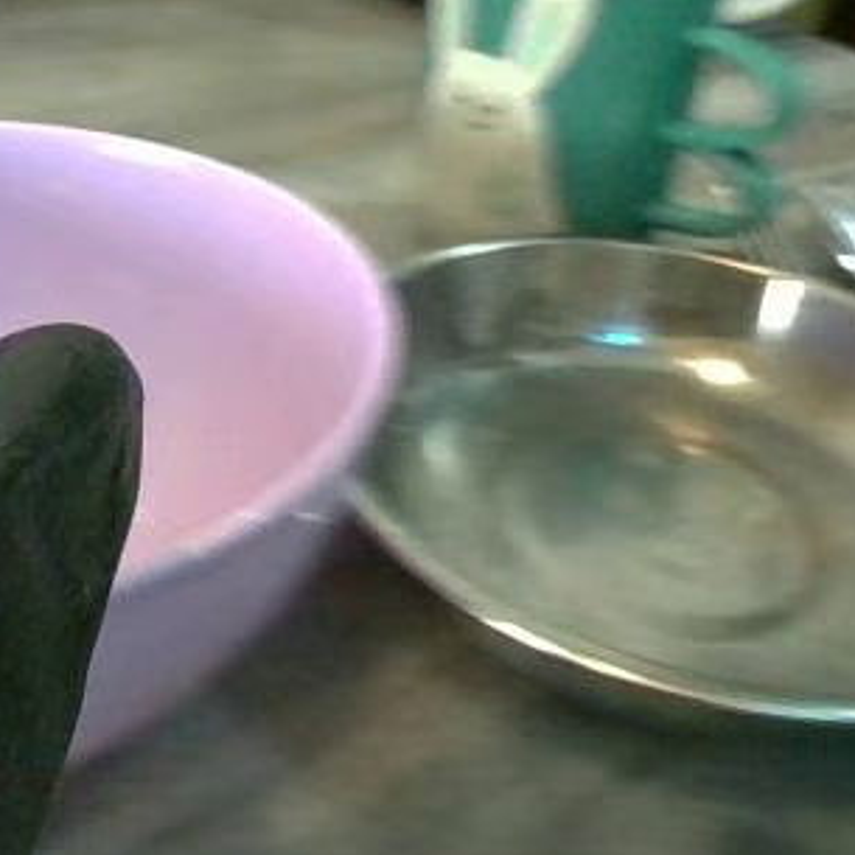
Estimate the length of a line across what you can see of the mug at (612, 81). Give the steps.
Real span ≈ 9.8 cm
Edges: (430, 77), (797, 86)
Span in the image = √((797 − 430)² + (86 − 77)²) = 367 px
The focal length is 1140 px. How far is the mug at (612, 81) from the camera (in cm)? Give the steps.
Depth = focal length × real span ÷ span in the image = 1140 × 9.8 ÷ 367 = 30.4 cm
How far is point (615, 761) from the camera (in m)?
0.190
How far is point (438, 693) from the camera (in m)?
0.198
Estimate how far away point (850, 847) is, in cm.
18.3
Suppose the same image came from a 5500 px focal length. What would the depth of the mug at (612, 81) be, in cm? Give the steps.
Depth = focal length × real span ÷ span in the image = 5500 × 9.8 ÷ 367 = 146.9 cm
